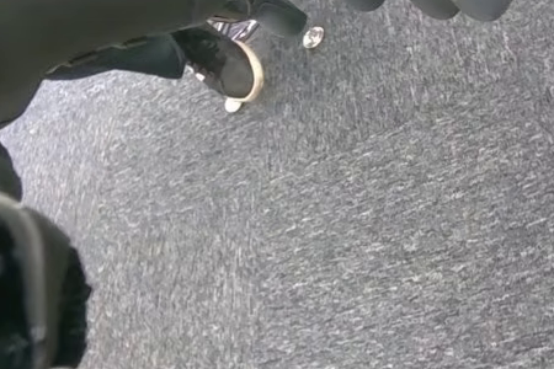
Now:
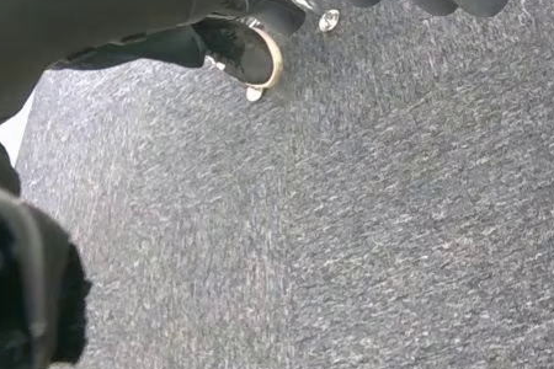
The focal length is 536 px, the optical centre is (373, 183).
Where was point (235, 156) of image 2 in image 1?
[210, 167]
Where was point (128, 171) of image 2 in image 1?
[98, 172]
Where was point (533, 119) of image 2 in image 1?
[509, 159]
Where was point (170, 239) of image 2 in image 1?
[137, 246]
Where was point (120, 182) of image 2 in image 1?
[88, 182]
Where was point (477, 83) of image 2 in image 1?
[456, 116]
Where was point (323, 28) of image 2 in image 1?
[306, 45]
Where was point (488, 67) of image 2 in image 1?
[468, 101]
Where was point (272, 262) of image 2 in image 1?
[240, 280]
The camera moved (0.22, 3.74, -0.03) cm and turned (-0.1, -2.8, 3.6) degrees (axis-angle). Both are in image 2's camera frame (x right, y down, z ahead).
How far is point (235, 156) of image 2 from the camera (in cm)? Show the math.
In image 1: (210, 167)
Lens distortion: small
Corrected for the turn = (210, 167) rotated by (0.1, 2.8, -3.6) degrees = (237, 176)
Parallax in y = 176 - 156 = 20 px
Pixels from centre = 176 - 183 = -7 px
Depth = (focal length × move down - pixels from centre × move ahead) / parallax = (536 × 3.74 - (-7) × (-0.03)) / 20 = (2004.64 - 0.21) / 20 = 2004.43 / 20 = 100.2 cm
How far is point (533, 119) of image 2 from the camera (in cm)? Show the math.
In image 1: (509, 159)
Lens distortion: small
Corrected for the turn = (509, 159) rotated by (0.1, 2.8, -3.6) degrees = (535, 148)
Parallax in y = 148 - 119 = 29 px
Pixels from centre = 148 - 183 = -35 px
Depth = (focal length × move down - pixels from centre × move ahead) / parallax = (536 × 3.74 - (-35) × (-0.03)) / 29 = (2004.64 - 1.05) / 29 = 2003.59 / 29 = 69.1 cm
